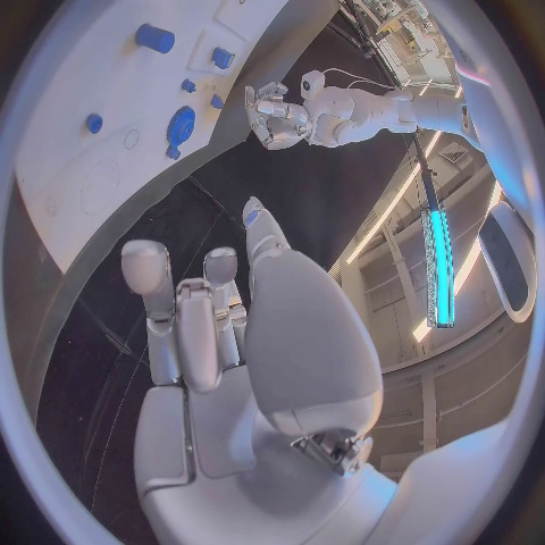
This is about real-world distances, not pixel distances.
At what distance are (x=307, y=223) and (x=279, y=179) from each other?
0.351 meters

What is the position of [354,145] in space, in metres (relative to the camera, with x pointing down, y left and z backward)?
(-0.751, -0.653, -0.883)

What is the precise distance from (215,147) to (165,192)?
0.213 m

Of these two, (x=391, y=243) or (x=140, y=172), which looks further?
(x=391, y=243)

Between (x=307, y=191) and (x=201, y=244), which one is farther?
(x=307, y=191)

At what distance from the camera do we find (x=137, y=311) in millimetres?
534

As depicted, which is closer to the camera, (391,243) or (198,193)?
(198,193)

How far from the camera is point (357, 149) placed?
0.896 m

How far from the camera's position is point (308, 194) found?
106.9 centimetres

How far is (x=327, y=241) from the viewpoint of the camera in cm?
126.2

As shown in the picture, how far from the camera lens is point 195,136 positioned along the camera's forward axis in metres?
0.270

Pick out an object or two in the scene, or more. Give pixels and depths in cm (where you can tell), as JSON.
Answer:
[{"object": "board", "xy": [81, 170]}, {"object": "gear", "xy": [182, 120], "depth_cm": 17.8}]

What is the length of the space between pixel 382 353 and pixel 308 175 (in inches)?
96.43

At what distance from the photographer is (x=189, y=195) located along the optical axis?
2.297 feet

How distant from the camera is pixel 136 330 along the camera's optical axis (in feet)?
1.688

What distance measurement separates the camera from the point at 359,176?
1000mm

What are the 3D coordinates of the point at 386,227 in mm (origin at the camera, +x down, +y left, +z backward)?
(-635, -2136, -2205)

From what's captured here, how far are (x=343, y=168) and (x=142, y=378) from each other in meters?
1.592
